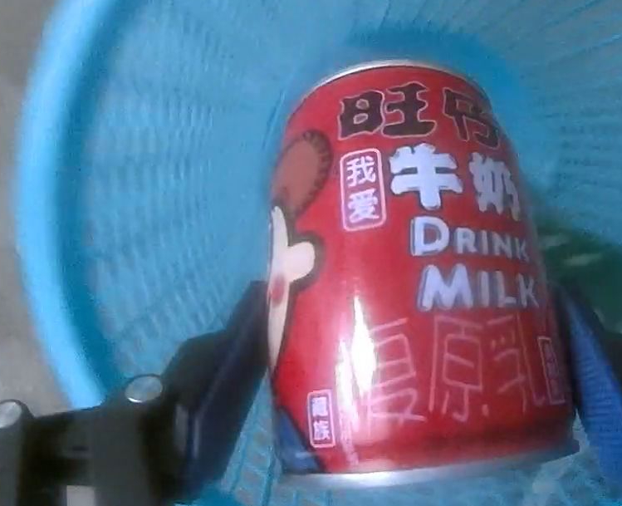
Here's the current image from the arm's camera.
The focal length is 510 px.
- Compare the spot at x=479, y=150 with the spot at x=7, y=338: which one is closer to the camera?
= spot at x=479, y=150
- What is the true 3D distance from the spot at x=7, y=338 to the spot at x=242, y=357? I need it in metres.
= 0.353
- Check which of the spot at x=327, y=232 and the spot at x=615, y=441 is farther from the camera.
= spot at x=327, y=232
- What distance is the spot at x=506, y=178 from the camera at? I need it in metres.
= 0.108
- What's the camera's distance to the spot at x=242, y=357? I need it in metres.
= 0.101
- What distance separates the spot at x=364, y=277 from the camera? I need it in metres.
= 0.097
- Using depth, how far is the spot at x=479, y=150 from the spot at x=327, y=232? I need it in metres.
= 0.039
